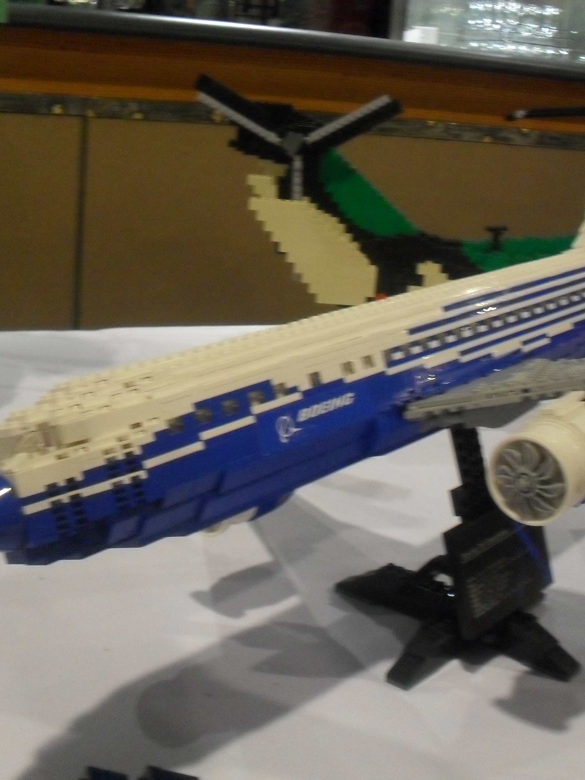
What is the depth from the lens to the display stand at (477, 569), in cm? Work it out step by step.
Edge pixels: (454, 446), (579, 667)
True size across the view ≈ 15.5 cm
Apparent size = √((579 - 454)² + (667 - 446)²) = 254 px
Focal length ≈ 1050 px
Distance from the camera = focal length · true size / apparent size = 1050 · 15.5 / 254 = 64.1 cm
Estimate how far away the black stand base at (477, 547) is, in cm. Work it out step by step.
Edge pixels: (453, 446), (580, 667)
True size across the view ≈ 15.5 cm
Apparent size = √((580 - 453)² + (667 - 446)²) = 255 px
Distance from the camera = focal length · true size / apparent size = 1050 · 15.5 / 255 = 63.8 cm
